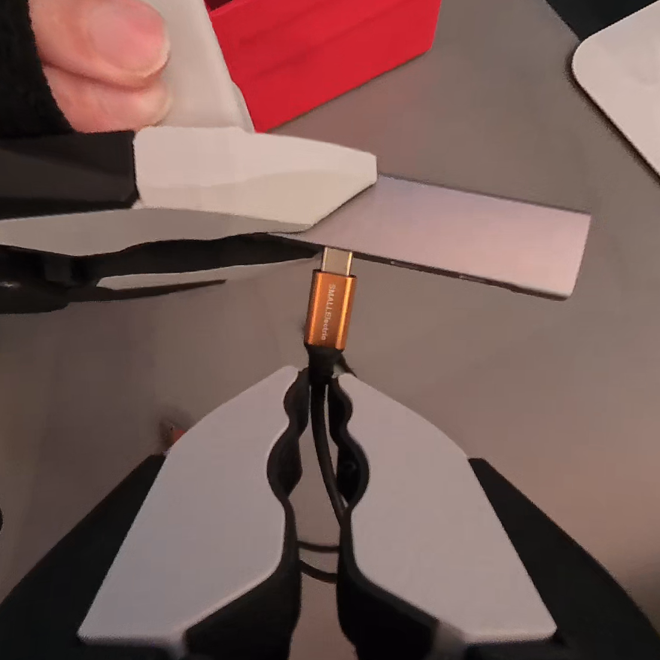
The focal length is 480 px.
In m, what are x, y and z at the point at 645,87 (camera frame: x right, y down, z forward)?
(0.217, -0.159, 0.365)

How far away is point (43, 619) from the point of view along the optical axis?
0.196ft

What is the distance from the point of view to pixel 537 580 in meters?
0.07

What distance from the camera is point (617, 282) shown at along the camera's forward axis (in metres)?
0.32

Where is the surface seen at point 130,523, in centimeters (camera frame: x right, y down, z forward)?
(-3.4, 3.3, 7.6)

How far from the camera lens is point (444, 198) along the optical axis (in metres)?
0.13

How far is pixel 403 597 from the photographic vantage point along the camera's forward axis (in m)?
0.06

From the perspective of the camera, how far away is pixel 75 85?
0.11 metres

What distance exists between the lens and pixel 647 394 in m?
0.29

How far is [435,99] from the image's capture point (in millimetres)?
388

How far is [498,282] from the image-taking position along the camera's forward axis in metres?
0.12
